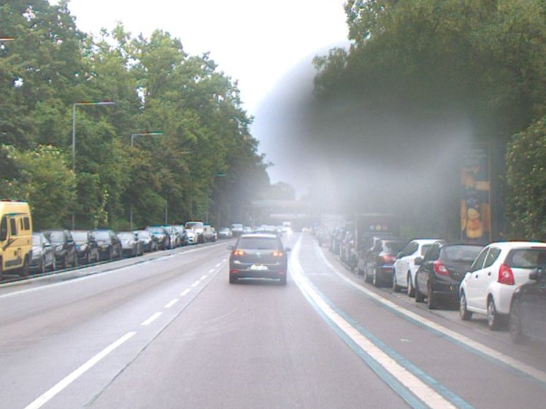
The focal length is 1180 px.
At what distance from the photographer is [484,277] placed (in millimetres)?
21097

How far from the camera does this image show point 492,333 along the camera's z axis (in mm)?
19345

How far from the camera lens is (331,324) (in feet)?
66.9

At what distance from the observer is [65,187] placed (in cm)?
5943

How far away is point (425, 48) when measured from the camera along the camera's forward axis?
136 feet

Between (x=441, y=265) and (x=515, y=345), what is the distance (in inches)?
343

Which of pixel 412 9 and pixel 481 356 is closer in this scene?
pixel 481 356

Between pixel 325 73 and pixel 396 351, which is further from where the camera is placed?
pixel 325 73

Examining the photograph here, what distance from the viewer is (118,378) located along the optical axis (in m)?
12.4

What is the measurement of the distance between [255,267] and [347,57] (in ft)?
41.4

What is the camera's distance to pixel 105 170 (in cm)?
6981

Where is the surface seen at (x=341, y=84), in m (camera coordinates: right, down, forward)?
(2.50, -4.19, 43.47)

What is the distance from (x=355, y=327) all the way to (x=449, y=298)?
682cm

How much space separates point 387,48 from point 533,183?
11661mm

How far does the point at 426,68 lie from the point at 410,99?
1.98 metres

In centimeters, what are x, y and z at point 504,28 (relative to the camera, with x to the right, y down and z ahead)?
(815, -593, 4169)

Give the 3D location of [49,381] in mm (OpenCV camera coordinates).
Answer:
(-2283, 1727, 11965)

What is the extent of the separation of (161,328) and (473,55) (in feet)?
86.4

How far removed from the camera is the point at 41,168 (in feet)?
197

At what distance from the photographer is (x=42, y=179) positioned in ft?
194
